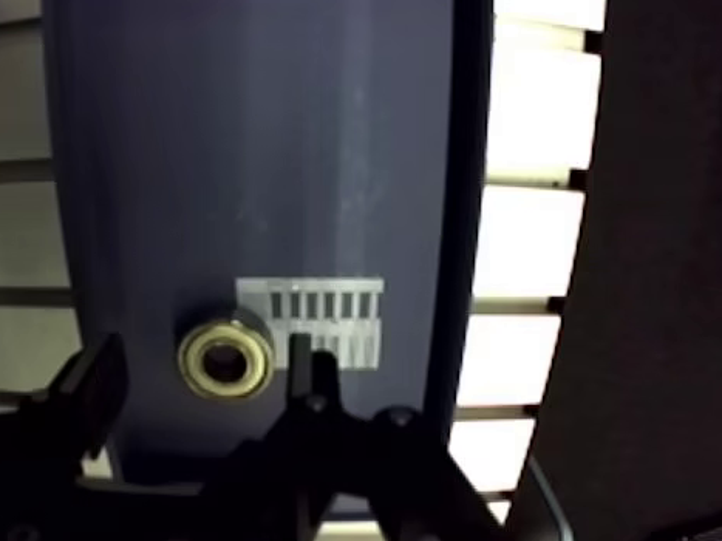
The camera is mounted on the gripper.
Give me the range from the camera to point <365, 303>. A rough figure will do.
approx. 21 cm
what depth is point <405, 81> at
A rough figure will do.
approx. 18 cm
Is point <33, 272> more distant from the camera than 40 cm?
no
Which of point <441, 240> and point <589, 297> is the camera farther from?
point <589, 297>
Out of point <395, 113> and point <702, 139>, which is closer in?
point <395, 113>
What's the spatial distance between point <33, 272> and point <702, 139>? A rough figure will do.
approx. 139 cm
